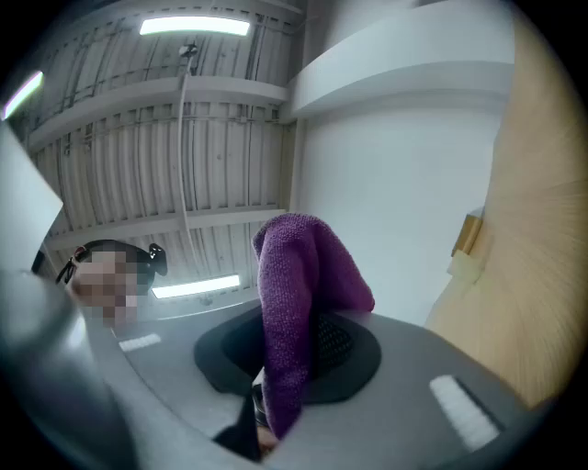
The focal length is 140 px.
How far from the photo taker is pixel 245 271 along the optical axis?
2.252m

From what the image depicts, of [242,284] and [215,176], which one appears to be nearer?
[215,176]

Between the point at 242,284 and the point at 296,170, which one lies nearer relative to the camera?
the point at 296,170

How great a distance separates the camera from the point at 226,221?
1550 millimetres

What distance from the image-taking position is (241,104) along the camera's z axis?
4.218 feet

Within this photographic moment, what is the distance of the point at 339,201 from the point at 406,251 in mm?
679

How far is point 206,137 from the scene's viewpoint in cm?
129.3

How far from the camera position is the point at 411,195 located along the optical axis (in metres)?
0.680

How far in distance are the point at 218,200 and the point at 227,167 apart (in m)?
0.433

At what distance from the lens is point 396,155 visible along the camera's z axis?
70.5cm

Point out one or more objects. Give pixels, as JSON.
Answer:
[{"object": "cloth", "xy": [295, 295]}]

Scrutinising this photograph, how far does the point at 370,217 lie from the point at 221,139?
1.770m

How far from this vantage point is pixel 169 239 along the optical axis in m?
1.501

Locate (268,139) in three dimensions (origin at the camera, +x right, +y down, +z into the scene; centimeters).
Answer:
(-29.0, -116.7, 163.2)

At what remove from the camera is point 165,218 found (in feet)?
4.179

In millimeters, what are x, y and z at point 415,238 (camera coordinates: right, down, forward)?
(764, 57, 684)

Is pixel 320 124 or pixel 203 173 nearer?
pixel 320 124

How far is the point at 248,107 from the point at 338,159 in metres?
1.294
